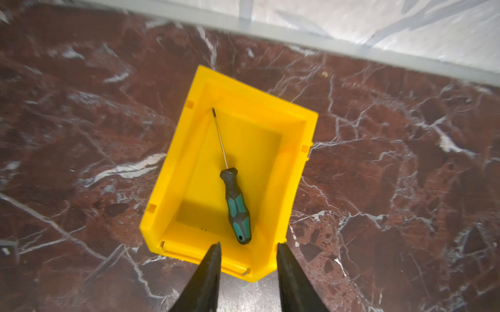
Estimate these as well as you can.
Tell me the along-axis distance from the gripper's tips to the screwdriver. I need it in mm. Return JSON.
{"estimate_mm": 91}
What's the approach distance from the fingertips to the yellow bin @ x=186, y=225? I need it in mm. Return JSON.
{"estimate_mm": 97}
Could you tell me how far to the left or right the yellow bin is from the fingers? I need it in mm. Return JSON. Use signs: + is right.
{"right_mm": -75}
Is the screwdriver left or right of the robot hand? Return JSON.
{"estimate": "left"}
